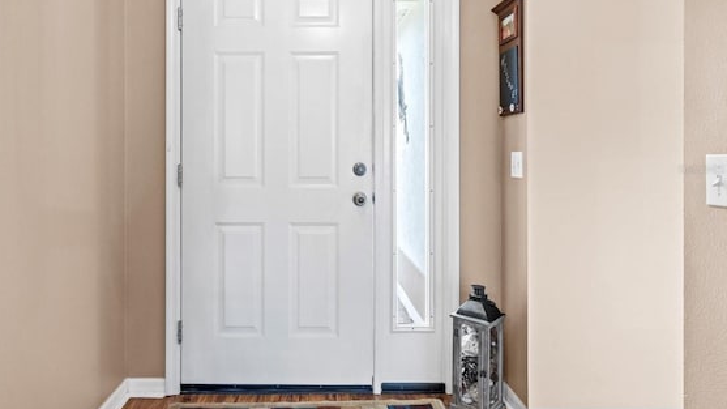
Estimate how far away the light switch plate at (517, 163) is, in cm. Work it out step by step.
Edge pixels: (516, 151), (516, 178)
Real size ≈ 12.2 cm
Size in pixels = 178 - 151 = 27 px
Focal length ≈ 540 px
Distance from the camera = focal length · real size / size in pixels = 540 · 12.2 / 27 = 244.0 cm
